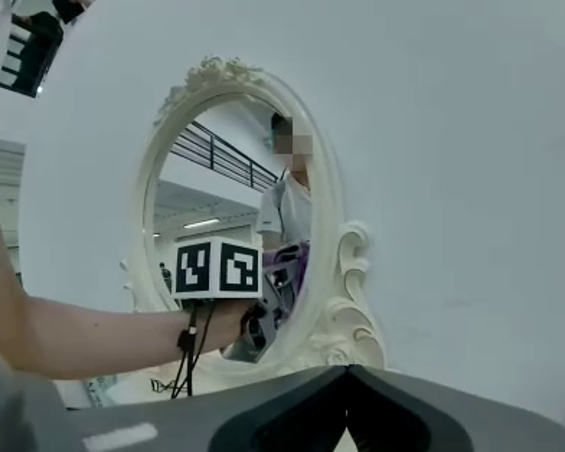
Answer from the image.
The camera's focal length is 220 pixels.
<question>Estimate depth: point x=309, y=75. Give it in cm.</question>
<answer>40.1</answer>
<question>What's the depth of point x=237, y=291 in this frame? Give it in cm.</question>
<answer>23.2</answer>
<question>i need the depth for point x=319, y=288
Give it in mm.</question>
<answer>353</answer>
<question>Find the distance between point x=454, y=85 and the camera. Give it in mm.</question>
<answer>306</answer>
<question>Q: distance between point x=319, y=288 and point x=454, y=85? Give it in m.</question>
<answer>0.464</answer>
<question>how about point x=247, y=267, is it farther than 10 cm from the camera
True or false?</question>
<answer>true</answer>
